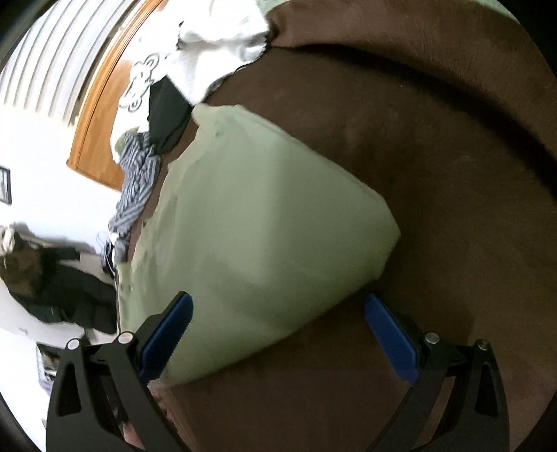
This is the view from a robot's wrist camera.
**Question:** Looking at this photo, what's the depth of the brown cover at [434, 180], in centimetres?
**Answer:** It's 9.8 centimetres away.

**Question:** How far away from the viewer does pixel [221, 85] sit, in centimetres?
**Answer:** Approximately 37.4 centimetres.

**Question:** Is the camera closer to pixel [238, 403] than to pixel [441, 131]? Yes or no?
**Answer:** no

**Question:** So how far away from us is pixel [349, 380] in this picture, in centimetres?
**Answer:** 10.5 centimetres or so.

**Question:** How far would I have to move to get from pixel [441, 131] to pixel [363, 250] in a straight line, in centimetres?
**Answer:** Roughly 9.5 centimetres in a straight line.

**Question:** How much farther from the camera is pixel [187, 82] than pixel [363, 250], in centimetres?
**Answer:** by 24.7 centimetres

